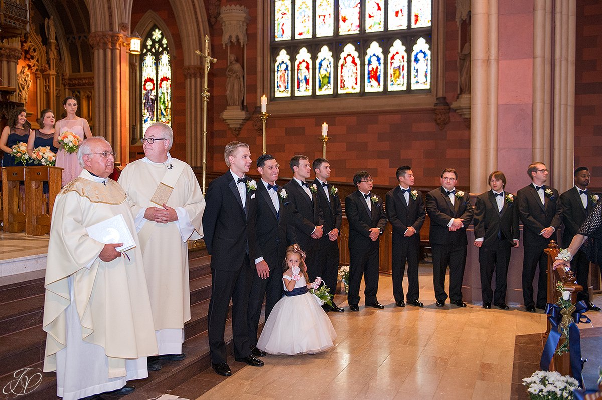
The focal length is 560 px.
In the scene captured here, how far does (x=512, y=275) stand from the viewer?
22.7 feet

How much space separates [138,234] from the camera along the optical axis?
4.04 m

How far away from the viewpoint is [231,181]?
4.38 m

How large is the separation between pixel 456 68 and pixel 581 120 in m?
2.66

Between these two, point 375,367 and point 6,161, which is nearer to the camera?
point 375,367

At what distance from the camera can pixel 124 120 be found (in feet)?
36.2

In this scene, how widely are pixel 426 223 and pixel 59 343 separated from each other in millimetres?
7612

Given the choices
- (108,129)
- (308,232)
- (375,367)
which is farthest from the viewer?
(108,129)

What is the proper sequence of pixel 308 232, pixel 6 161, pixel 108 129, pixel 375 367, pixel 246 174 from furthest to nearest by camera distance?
pixel 246 174, pixel 108 129, pixel 6 161, pixel 308 232, pixel 375 367

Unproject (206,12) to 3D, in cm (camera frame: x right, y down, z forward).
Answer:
(-231, -462, 1373)

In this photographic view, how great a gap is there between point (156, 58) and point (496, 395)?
1335 cm

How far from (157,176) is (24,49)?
12.6 m

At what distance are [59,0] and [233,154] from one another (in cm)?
1381

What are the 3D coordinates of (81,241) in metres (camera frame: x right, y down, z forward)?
(-1.32, 0.25, 3.36)

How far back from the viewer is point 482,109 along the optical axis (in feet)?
22.9

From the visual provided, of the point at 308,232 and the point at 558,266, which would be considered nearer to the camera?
the point at 558,266

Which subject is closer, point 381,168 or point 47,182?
point 47,182

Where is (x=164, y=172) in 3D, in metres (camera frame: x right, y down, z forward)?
(-1.02, -0.20, 4.18)

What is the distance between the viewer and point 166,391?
3963 mm

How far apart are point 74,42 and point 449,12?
1044 centimetres

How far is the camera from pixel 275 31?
13.6 meters

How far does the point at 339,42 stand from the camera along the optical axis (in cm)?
1316

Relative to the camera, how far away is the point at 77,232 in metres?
3.39
